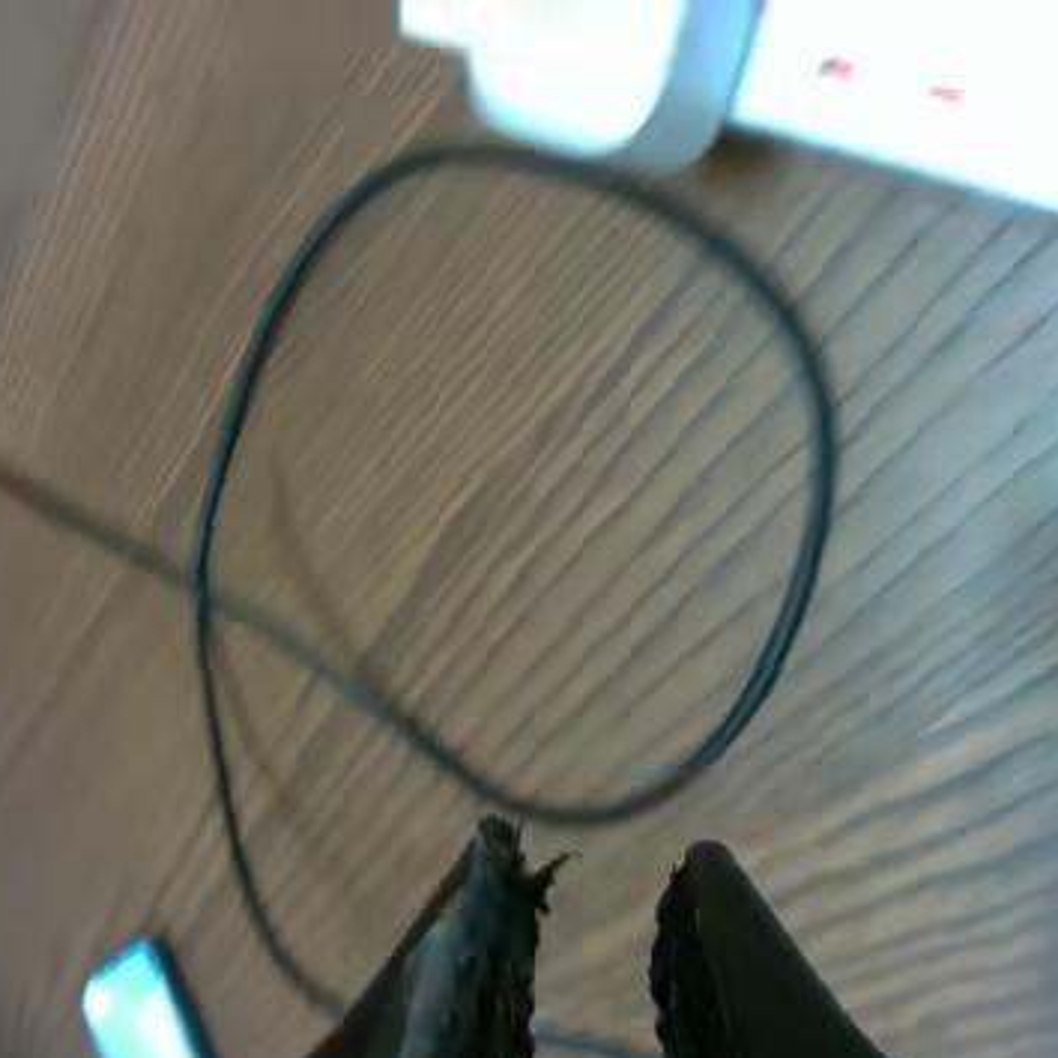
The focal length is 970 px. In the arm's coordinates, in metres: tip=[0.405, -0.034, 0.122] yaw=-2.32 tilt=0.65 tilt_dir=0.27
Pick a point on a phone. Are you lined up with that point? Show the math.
Phone: pixel (135, 1002)
Spot straight below the gripper: (965, 643)
Gap right in the image ≈ -0.324 m
Gap up in the image ≈ -0.191 m
Image right, in the arm's axes = (cos(yaw), sin(yaw)) = (cos(-2.32), sin(-2.32)) = (-0.681, -0.732)
Image up, in the arm's axes = (-sin(yaw), cos(yaw)) = (0.732, -0.681)
Move = gap right · image right + gap up · image up = -0.324 · (-0.681, -0.732) + (-0.191) · (0.732, -0.681) = (0.081, 0.367) m
Target = tip + move = (0.405, -0.034) + (0.081, 0.367) = (0.486, 0.333) m
Length of the move = √(0.081² + 0.367²) = 0.376 m
Lined up (within 0.02 m)? 0.376 ≥ 0.02, so no
